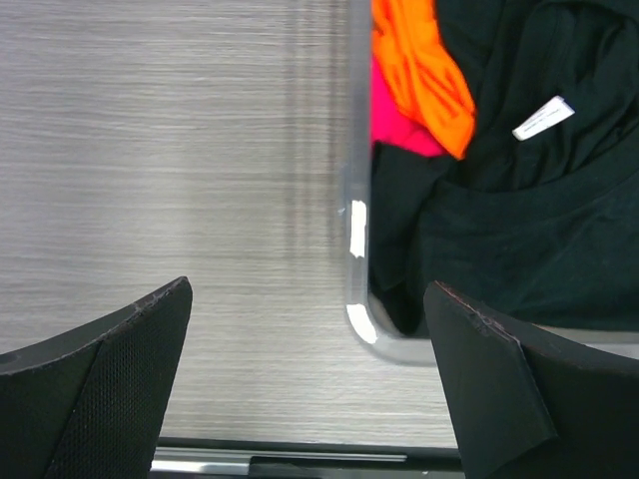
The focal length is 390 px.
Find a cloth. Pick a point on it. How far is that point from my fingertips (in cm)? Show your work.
Where the fingertips would meet: at (311, 289), depth ~ 14.9 cm
Cloth: at (426, 84), depth ~ 27.3 cm
Forward = object depth - fingertip depth = 27.3 - 14.9 = 12.4 cm
Right of the fingertips ~ 7.8 cm
Down from the fingertips ~ -12.8 cm
Total distance = sqrt(forward**2 + right**2 + down**2) = sqrt(12.4**2 + 7.8**2 + (-12.8)**2) = 19.5 cm
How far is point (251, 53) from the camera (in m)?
0.32
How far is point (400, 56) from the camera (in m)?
0.27
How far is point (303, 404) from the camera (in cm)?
33.6
